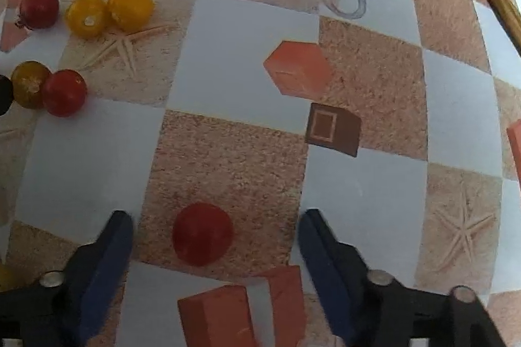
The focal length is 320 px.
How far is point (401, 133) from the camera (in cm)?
13.2
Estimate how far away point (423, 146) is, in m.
0.130
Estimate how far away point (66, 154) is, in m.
0.133
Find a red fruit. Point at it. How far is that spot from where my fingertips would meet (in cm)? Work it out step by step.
Where the fingertips would meet: pixel (217, 223), depth ≈ 12.9 cm
Red fruit: pixel (203, 229), depth ≈ 10.8 cm
Ahead = object depth - fingertip depth = 10.8 - 12.9 = -2.1 cm
Right of the fingertips ≈ -0.5 cm
Down from the fingertips ≈ -0.4 cm
Distance = √(ahead² + right² + down²) = √((-2.1)² + (-0.5)² + (-0.4)²) = 2.2 cm
